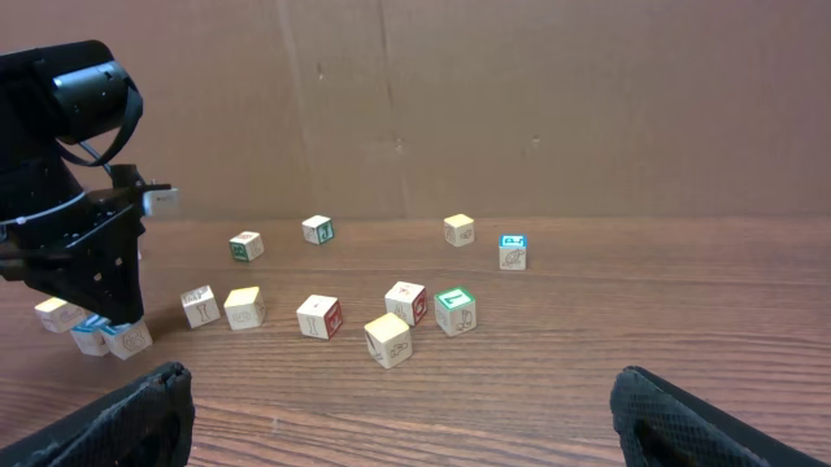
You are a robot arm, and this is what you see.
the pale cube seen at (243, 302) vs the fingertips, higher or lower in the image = higher
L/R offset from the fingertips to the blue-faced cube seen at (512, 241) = 11.2 cm right
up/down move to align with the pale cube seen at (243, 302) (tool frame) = 17.1 cm down
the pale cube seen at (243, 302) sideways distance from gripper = 17.3 cm left
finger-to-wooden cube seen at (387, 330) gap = 27.3 cm
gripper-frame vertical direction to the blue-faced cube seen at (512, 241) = down
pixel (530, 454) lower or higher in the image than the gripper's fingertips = lower
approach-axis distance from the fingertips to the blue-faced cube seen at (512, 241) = 36.1 cm
